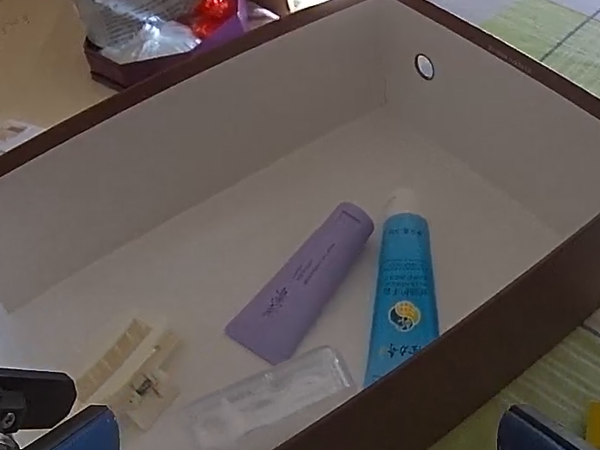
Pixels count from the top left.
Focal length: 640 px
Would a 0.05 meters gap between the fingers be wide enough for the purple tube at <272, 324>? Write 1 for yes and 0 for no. 1
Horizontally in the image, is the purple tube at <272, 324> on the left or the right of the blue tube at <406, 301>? left
